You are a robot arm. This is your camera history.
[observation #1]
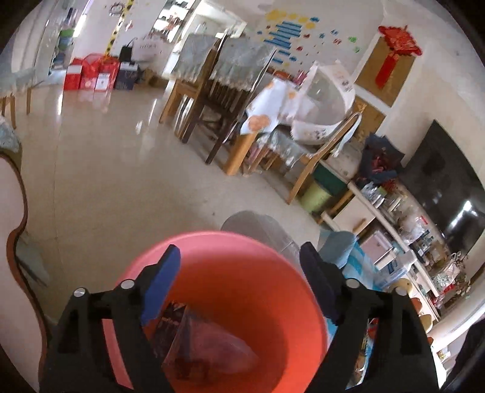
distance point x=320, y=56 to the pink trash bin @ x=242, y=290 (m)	2.142
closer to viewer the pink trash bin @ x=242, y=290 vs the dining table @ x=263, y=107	pink trash bin
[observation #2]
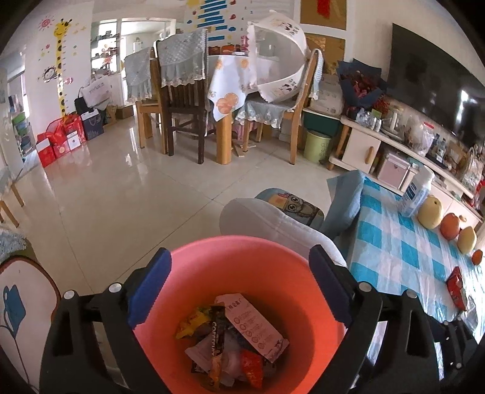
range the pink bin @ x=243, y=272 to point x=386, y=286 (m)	0.229
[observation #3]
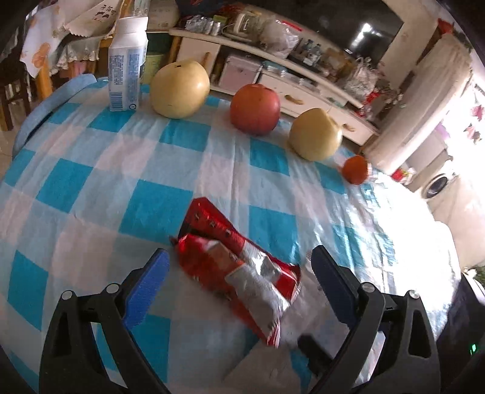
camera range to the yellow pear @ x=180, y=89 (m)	0.181
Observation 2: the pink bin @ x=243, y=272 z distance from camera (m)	0.230
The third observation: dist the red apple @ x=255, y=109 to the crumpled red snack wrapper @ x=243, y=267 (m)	0.190
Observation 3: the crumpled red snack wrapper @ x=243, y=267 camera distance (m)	0.117
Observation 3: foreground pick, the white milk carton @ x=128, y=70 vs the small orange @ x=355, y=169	white milk carton
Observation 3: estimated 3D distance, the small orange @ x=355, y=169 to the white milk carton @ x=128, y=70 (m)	0.365
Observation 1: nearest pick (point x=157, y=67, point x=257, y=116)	point x=257, y=116
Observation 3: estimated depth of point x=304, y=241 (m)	0.182
